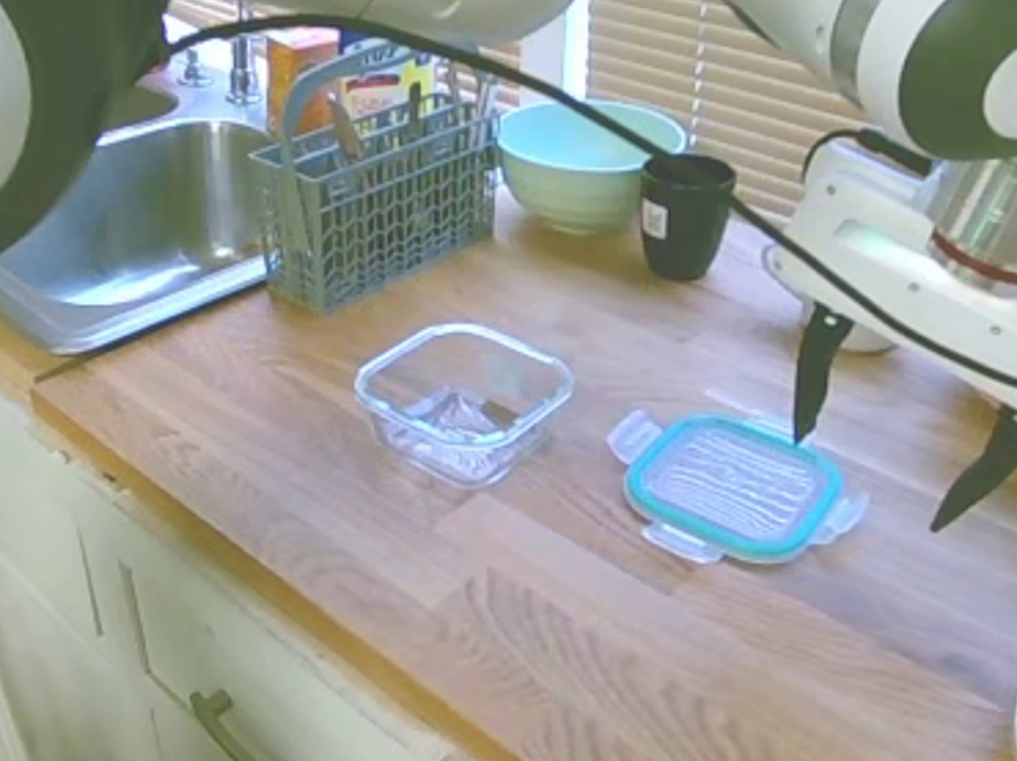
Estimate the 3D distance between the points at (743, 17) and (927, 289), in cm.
17.0
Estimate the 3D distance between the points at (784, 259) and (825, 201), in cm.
4.3
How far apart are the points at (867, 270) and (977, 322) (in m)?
0.060
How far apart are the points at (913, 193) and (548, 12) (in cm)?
29.5
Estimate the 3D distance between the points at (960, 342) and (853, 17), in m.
0.202
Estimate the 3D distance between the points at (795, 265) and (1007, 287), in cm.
10.9
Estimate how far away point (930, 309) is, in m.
0.552
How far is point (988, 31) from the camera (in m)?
0.391
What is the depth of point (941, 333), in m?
0.552
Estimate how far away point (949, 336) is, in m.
0.549
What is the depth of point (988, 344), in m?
0.537
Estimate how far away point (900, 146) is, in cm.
55.0
